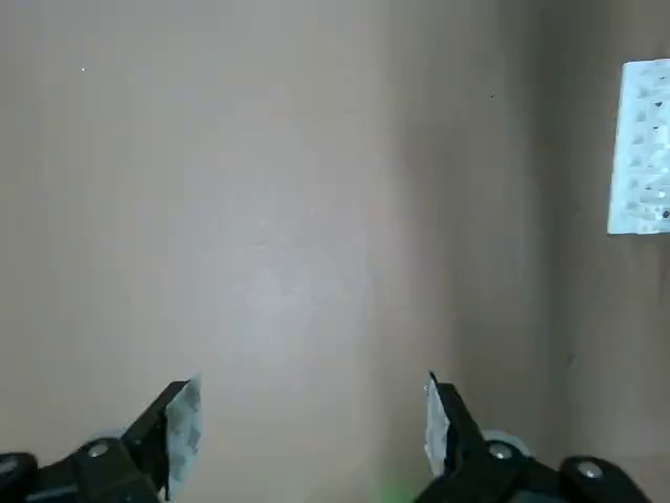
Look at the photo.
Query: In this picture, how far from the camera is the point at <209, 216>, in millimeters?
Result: About 572 mm from the camera.
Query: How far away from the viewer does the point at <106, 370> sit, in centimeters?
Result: Close to 62.8 cm.
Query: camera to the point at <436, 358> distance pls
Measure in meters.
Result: Maybe 0.605 m.
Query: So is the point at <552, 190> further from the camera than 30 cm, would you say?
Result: yes
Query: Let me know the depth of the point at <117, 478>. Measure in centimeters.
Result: Roughly 8.3 cm from the viewpoint.
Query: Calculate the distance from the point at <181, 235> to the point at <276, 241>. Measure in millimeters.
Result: Looks like 137 mm.
